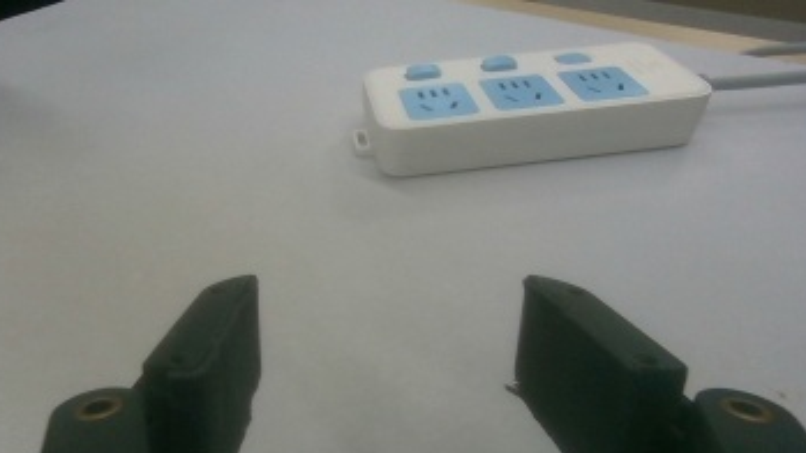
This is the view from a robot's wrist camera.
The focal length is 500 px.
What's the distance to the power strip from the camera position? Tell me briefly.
About 0.240 metres.

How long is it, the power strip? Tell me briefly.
It measures roughly 0.168 metres.

